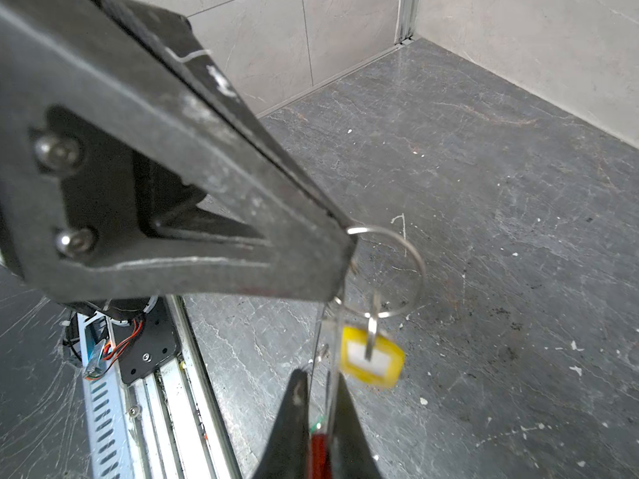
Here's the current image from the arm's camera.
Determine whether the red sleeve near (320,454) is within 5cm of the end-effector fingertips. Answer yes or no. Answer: yes
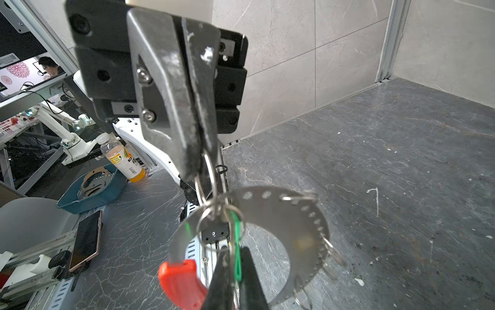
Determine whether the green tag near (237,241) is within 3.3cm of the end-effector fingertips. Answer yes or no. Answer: yes
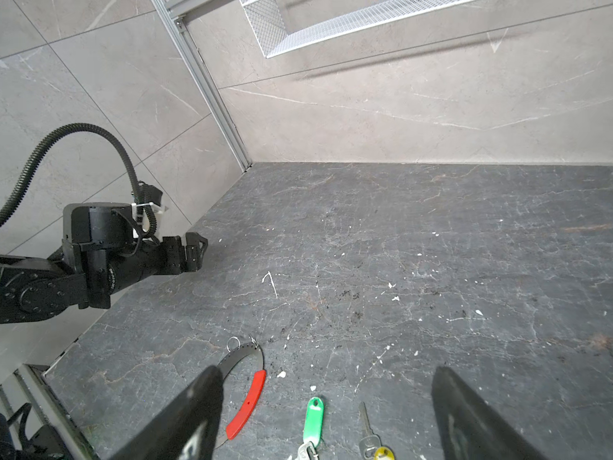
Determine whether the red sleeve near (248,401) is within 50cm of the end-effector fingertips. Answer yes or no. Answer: yes
